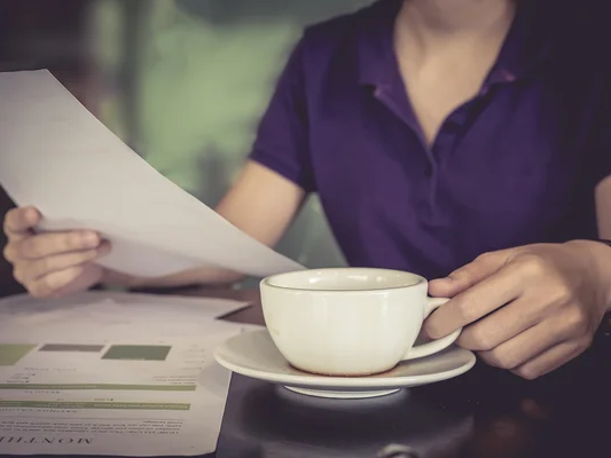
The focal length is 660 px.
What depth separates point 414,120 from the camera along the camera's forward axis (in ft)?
2.64

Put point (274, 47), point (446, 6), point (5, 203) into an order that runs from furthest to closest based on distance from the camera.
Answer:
point (274, 47) > point (5, 203) > point (446, 6)

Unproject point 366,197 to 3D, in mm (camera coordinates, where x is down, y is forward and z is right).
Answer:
(-41, 866, 80)

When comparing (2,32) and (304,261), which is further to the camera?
(304,261)

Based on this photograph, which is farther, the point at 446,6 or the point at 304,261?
the point at 304,261

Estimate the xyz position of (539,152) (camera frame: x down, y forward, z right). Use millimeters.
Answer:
(-90, 780, 276)

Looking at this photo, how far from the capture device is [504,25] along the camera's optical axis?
0.85 m

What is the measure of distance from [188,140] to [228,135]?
0.09m

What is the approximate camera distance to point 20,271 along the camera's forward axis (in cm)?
70

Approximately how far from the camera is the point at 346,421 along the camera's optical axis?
363mm

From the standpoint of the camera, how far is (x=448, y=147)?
0.79m

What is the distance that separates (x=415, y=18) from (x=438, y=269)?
1.11ft

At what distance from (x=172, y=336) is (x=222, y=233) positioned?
10 cm

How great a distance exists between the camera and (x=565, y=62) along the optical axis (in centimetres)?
79

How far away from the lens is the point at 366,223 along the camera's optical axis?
88 cm

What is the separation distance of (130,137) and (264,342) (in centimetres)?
100

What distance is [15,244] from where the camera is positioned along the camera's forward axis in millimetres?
689

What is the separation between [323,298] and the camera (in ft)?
1.21

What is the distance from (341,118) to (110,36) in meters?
0.74

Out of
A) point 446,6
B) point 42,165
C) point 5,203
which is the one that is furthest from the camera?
point 5,203

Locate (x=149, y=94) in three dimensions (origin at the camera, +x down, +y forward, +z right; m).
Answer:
(-0.29, 1.41, -0.33)

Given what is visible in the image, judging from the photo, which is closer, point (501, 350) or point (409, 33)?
point (501, 350)

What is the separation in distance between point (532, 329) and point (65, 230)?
456mm
